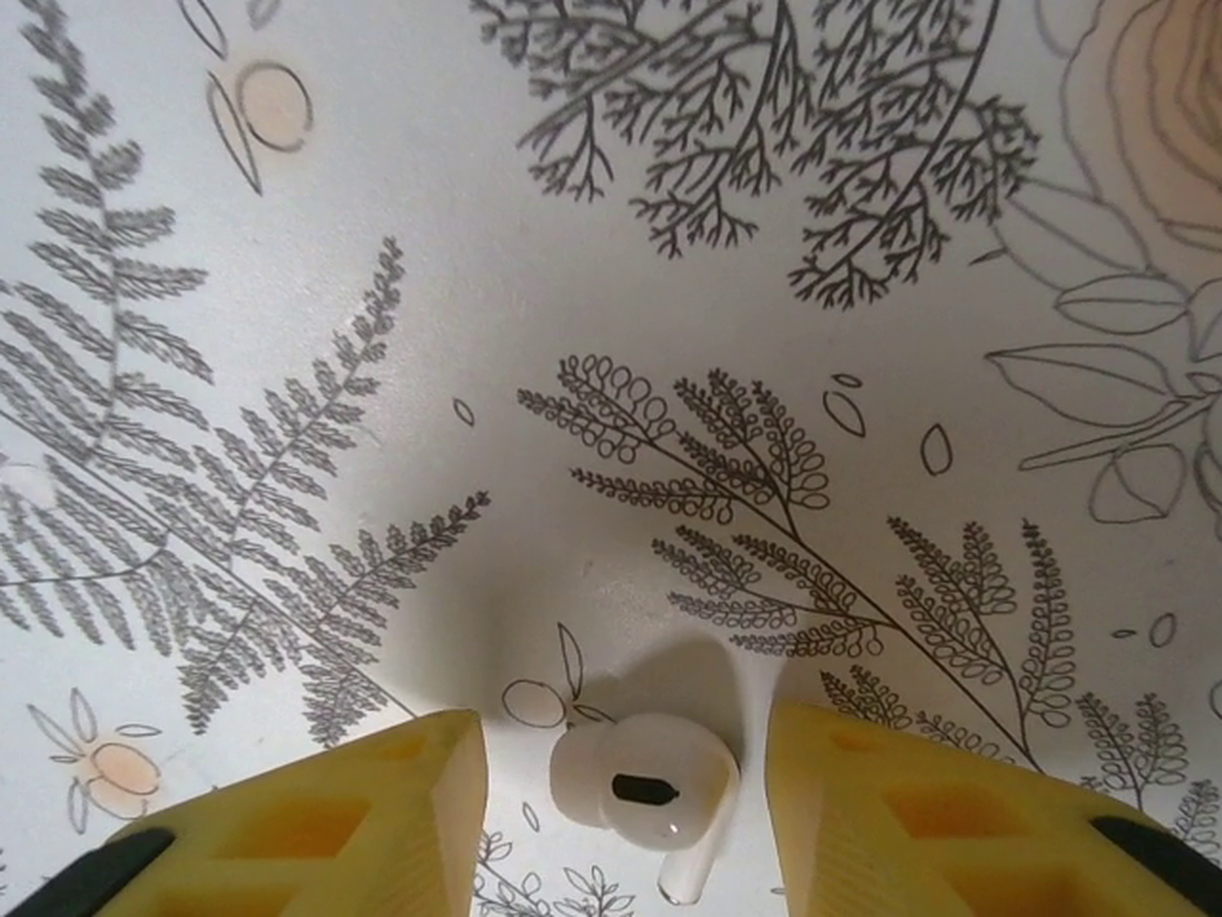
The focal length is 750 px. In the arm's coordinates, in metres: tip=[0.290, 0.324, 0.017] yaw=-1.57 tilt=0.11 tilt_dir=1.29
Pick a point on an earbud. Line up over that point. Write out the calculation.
Earbud: at (652, 778)
Where the gripper would land: (626, 742)
Offset right in the image ≈ 0.004 m
Offset up in the image ≈ 0.003 m
Image right, in the arm's axes = (cos(yaw), sin(yaw)) = (cos(-1.57), sin(-1.57)) = (0.001, -1.000)
Image up, in the arm's axes = (-sin(yaw), cos(yaw)) = (1.000, 0.001)
Move = offset right * image right + offset up * image up = 0.004 * (0.001, -1.000) + 0.003 * (1.000, 0.001) = (0.003, -0.004) m
New position = tip + move = (0.290, 0.324) + (0.003, -0.004) = (0.293, 0.320) m
Length of the move = sqrt(0.003^2 + (-0.004)^2) = 0.005 m
Lined up before the move (within 0.02 m)? 0.005 < 0.02, so yes
